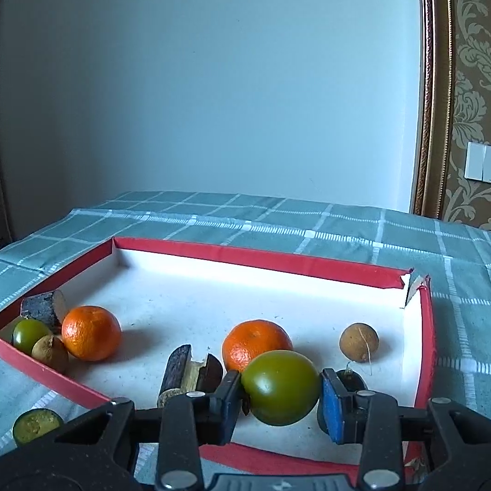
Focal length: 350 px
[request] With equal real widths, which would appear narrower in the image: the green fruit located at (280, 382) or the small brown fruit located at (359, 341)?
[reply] the small brown fruit
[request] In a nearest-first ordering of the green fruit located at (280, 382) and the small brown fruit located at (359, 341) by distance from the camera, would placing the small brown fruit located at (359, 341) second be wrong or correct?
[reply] correct
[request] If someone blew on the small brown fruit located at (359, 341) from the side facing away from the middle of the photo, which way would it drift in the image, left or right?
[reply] left
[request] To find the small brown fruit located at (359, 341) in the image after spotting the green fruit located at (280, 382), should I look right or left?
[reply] right
